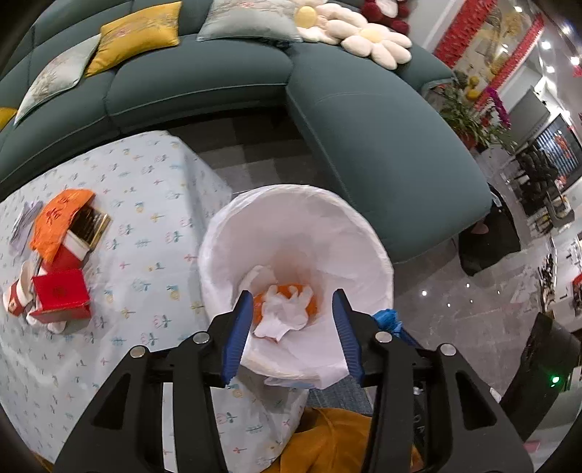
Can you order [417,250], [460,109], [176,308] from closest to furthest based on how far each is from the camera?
[176,308] < [417,250] < [460,109]

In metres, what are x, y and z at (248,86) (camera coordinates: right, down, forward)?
(-0.156, -0.541, 0.665)

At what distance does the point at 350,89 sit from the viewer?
61.9 cm

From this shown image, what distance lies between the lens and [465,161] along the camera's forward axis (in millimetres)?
647

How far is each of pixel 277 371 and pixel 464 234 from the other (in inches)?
51.27

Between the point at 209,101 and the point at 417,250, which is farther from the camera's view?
the point at 209,101

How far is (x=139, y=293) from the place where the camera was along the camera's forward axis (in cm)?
22.3

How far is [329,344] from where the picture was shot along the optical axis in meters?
0.314

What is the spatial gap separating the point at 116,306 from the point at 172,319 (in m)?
0.083

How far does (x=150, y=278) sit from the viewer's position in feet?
0.768

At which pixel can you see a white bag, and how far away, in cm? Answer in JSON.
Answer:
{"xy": [298, 218], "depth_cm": 36.1}

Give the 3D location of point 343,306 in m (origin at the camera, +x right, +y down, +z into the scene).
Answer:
(0.025, 0.034, 0.103)

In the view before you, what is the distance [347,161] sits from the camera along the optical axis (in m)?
0.543

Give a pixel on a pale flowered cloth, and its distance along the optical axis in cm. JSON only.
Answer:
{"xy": [138, 203], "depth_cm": 26.8}

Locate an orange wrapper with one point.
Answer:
[56, 223]

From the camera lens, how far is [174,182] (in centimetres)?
29.6

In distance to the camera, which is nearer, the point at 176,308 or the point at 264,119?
the point at 176,308

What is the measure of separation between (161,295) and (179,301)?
2.4 centimetres

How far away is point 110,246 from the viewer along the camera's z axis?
9.17 inches

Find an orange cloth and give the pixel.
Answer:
(327, 437)

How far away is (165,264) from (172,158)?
18.1 cm
